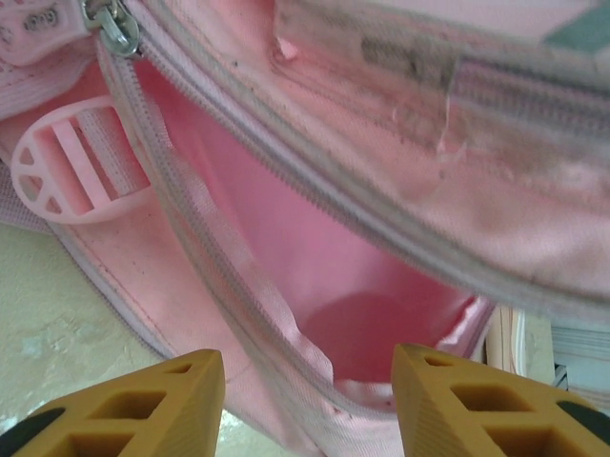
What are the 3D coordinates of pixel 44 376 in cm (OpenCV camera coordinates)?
(-10.5, 6.2, 15.1)

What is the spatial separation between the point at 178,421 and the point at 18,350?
0.123 m

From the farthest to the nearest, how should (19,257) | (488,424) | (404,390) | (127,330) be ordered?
(127,330) → (19,257) → (404,390) → (488,424)

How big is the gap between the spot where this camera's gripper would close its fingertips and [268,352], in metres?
0.017

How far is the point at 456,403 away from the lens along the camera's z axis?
0.064m

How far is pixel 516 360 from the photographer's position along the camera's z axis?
49.6cm

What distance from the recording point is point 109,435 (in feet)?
0.195

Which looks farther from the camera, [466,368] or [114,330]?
[114,330]

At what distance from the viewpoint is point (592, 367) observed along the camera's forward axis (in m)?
0.651

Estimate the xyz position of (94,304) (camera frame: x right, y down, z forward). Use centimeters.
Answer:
(-9.2, 3.5, 16.5)

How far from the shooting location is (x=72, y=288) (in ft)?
0.523

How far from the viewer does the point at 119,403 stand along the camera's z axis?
2.82 inches

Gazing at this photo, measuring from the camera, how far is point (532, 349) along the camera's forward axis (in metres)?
0.565

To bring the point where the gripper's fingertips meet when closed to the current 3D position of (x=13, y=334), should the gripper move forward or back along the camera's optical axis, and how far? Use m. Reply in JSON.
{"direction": "forward", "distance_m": 0.051}

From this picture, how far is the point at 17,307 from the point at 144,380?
0.108m

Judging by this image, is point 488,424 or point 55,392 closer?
point 488,424

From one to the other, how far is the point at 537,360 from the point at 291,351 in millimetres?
631

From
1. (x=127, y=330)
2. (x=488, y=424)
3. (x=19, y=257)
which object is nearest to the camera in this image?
(x=488, y=424)

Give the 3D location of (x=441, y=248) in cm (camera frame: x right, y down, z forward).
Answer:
(3.0, 0.5, 7.8)

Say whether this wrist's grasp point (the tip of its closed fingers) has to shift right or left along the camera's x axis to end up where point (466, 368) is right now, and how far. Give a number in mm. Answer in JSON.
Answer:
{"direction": "right", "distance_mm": 33}

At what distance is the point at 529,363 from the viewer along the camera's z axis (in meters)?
0.555

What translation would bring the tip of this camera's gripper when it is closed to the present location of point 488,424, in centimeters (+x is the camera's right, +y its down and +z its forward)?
(2.9, -0.3, -3.5)

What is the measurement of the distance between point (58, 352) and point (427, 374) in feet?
0.500

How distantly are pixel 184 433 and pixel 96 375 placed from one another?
12.3 cm

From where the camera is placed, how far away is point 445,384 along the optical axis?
0.070 meters

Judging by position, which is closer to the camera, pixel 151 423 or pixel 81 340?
pixel 151 423

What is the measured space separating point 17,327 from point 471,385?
0.537 feet
